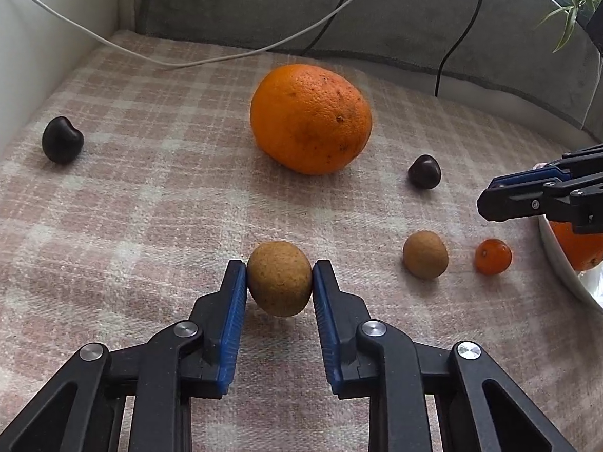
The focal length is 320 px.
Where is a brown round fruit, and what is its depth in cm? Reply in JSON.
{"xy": [278, 269], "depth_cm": 10.8}
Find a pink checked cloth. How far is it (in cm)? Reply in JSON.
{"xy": [104, 249], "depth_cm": 13.0}
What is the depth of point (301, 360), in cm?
11.7
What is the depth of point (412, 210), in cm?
19.3
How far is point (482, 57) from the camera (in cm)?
31.0
